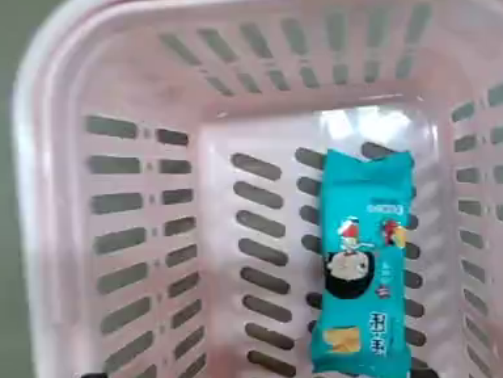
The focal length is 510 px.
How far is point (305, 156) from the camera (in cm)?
31.9
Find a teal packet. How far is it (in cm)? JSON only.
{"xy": [364, 194], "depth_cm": 28.5}
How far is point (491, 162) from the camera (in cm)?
22.6
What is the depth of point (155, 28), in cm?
18.9
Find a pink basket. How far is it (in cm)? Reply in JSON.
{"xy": [184, 96], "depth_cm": 27.6}
